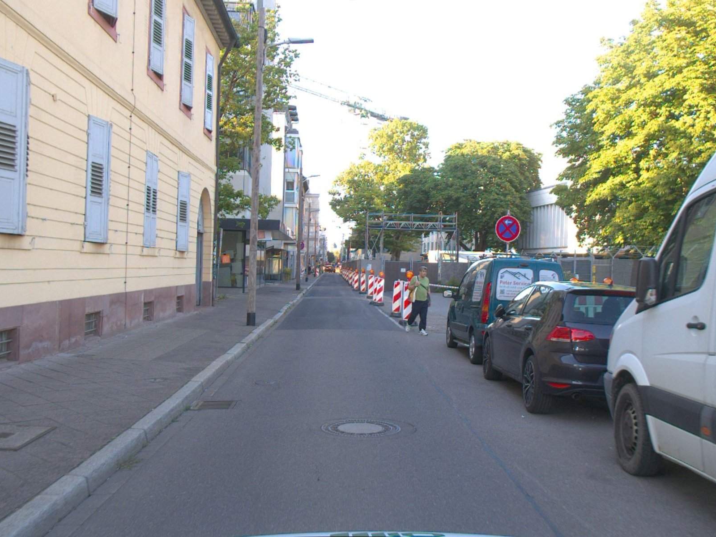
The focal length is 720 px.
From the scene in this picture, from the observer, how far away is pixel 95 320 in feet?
42.8

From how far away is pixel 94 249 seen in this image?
12407mm

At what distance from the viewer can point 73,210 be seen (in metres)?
11.5

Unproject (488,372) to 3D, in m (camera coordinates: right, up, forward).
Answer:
(2.04, -1.56, 11.33)

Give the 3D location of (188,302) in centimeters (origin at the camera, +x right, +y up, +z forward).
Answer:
(-487, -92, 2067)

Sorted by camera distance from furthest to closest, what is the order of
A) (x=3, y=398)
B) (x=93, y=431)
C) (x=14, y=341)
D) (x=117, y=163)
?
(x=117, y=163) > (x=14, y=341) > (x=3, y=398) > (x=93, y=431)

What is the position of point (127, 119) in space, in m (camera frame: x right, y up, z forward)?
(-4.56, 2.81, 14.25)

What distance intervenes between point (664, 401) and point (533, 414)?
8.78 ft

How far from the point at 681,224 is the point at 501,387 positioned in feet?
16.0

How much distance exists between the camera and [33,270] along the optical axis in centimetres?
997

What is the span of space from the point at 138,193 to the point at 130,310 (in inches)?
93.1

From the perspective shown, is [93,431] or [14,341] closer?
[93,431]

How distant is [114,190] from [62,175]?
2623mm

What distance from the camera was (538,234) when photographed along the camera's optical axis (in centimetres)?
7277

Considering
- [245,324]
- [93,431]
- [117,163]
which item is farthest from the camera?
[245,324]

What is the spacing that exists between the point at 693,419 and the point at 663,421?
1.54 ft

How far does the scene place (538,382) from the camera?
7.83 metres

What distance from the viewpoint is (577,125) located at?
44.9 m

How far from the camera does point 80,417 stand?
6.75 m

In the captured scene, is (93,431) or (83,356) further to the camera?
(83,356)

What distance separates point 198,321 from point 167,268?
1.49 meters

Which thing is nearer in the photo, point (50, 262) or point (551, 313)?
point (551, 313)

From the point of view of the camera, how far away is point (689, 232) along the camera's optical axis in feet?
17.0
